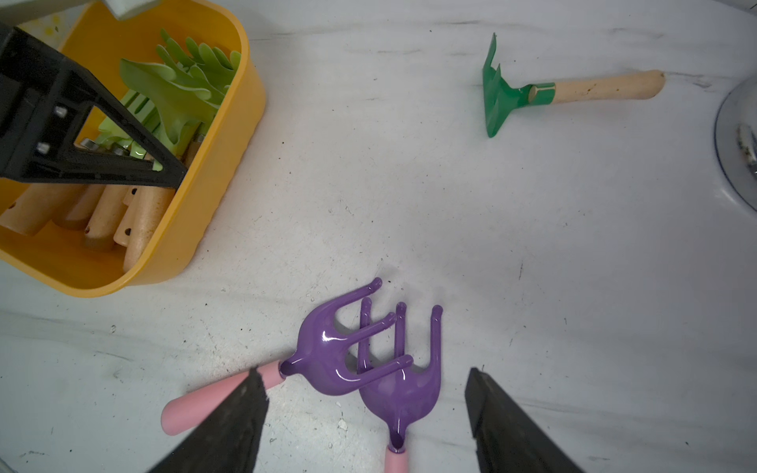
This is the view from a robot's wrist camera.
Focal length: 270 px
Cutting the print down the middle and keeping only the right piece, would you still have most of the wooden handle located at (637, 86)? yes
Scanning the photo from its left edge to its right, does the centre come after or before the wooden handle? before
